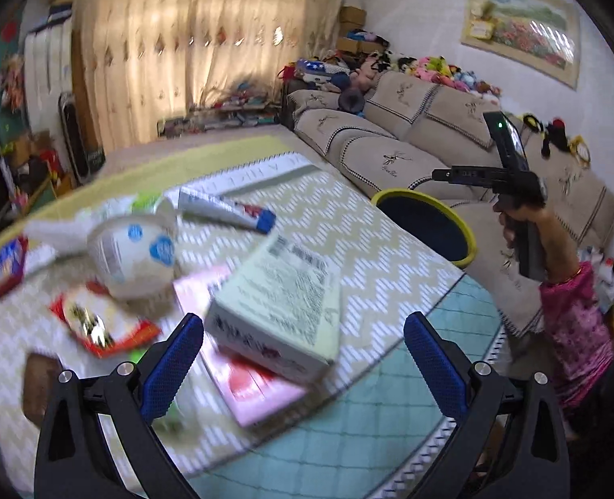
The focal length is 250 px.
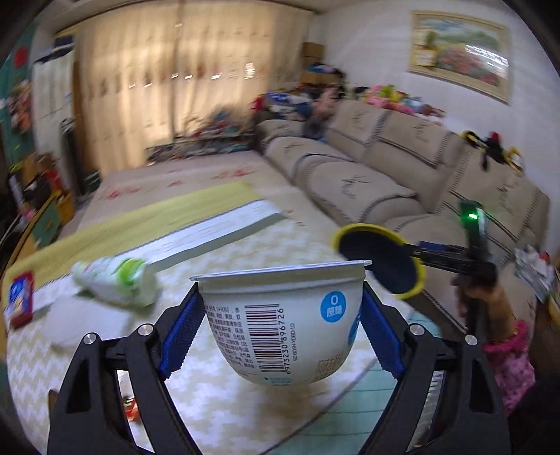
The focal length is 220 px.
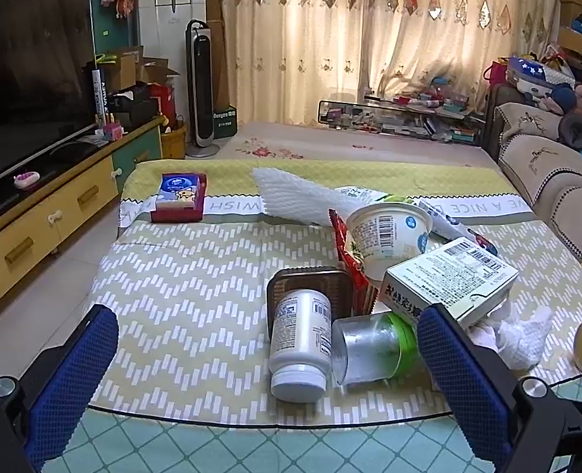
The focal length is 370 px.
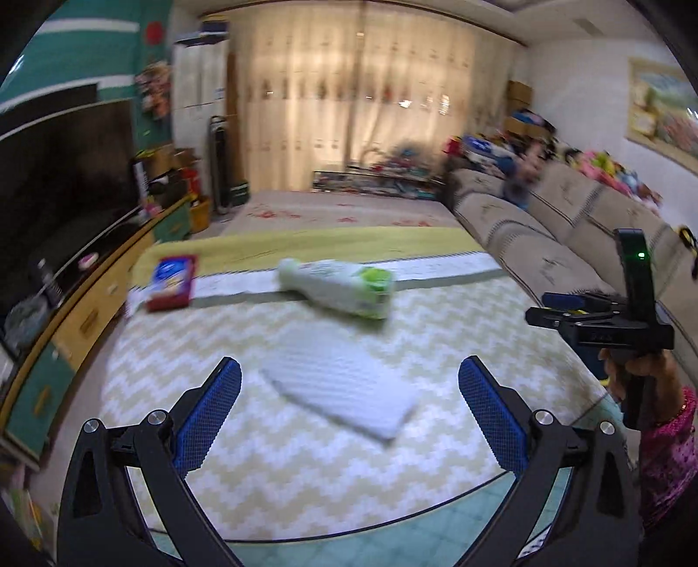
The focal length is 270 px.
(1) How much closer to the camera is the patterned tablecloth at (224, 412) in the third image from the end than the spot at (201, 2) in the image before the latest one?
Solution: 2113 millimeters.
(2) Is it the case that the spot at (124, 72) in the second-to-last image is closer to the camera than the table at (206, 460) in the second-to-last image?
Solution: No.
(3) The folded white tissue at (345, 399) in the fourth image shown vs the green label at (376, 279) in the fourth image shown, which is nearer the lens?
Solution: The folded white tissue.
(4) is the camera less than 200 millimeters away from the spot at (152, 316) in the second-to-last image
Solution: No.
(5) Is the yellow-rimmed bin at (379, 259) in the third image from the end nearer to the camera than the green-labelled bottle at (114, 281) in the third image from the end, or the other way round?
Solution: The green-labelled bottle.
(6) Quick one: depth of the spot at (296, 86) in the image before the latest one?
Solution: About 2908 millimeters.
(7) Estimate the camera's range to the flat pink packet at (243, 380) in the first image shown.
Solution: About 133 millimeters.
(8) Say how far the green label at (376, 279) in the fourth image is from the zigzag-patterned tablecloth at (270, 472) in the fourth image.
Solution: About 230 millimeters.
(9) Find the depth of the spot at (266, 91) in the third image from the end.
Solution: About 2469 millimeters.
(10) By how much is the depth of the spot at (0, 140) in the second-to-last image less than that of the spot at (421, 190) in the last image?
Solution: 1211 millimeters.
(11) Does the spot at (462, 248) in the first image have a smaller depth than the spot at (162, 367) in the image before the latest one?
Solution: No.
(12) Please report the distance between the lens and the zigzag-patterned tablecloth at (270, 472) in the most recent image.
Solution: About 178 millimeters.
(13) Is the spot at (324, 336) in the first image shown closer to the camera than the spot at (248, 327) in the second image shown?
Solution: No.
